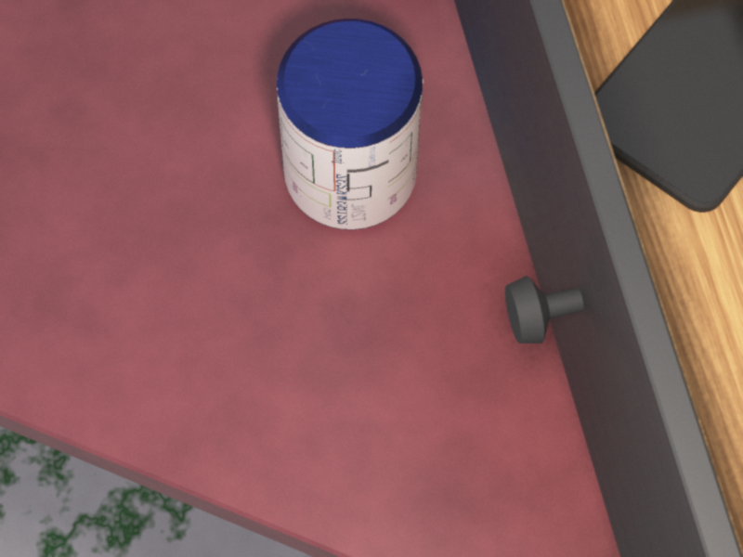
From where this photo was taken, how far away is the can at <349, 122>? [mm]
896 millimetres.
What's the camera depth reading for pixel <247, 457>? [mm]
944 millimetres.
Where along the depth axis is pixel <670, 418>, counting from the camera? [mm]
630 millimetres.
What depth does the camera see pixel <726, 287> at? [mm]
802 millimetres.
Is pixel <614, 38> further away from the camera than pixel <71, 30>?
No.
